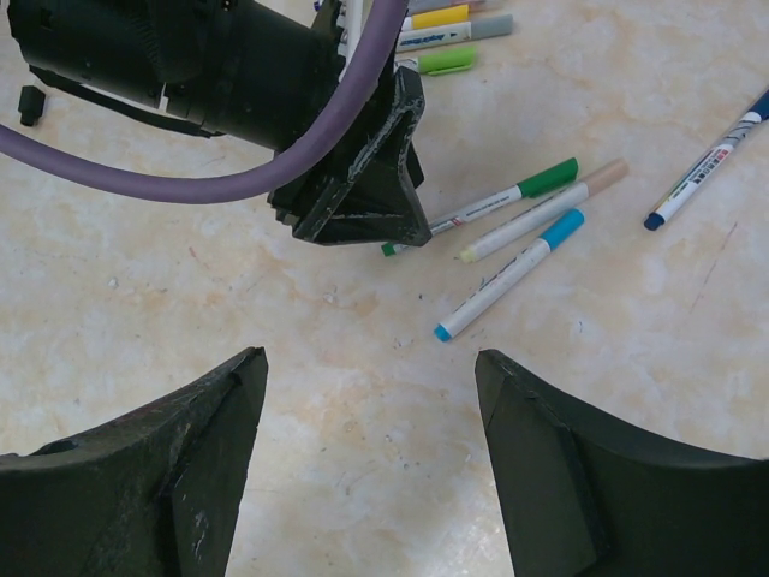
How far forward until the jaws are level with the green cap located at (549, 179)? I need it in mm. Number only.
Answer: 176
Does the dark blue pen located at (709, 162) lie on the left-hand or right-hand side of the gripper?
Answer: right
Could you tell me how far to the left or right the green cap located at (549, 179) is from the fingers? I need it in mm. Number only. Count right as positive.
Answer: 114
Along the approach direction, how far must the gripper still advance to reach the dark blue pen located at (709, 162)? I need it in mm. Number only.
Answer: 176
